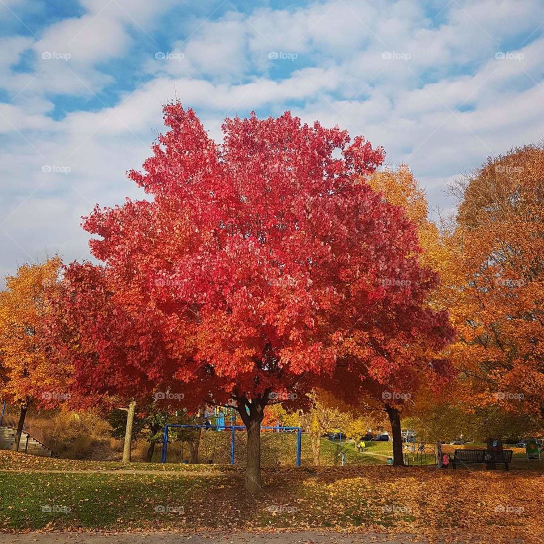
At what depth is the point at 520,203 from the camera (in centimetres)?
2456

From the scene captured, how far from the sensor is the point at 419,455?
134 feet

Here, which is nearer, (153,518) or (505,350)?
(153,518)

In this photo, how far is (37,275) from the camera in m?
29.0

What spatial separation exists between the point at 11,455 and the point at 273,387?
53.1 ft

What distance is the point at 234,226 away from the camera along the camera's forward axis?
12578mm

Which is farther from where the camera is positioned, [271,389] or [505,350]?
[505,350]

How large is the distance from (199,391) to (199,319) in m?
2.53

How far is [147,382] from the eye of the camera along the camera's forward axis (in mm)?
12328

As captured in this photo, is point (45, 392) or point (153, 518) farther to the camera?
point (45, 392)

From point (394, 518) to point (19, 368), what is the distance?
2098 cm

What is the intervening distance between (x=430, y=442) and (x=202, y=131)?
20.4 m

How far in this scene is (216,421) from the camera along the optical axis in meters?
44.5

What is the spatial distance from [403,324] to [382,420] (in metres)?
12.7

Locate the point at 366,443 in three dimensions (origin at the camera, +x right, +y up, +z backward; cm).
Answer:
(1150, -2096, -5756)

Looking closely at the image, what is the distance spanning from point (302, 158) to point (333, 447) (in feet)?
123

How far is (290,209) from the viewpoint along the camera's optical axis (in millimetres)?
11375

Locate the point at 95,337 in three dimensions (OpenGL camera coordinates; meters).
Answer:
(-4.08, -1.51, -10.91)

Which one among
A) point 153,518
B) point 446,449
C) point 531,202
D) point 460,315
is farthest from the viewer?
point 446,449

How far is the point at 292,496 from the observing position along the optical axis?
13.6 m

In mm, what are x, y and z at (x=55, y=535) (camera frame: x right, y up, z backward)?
(-4587, -5585, -10023)

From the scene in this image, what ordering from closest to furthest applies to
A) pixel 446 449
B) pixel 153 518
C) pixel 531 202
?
1. pixel 153 518
2. pixel 531 202
3. pixel 446 449

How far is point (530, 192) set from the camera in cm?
2267
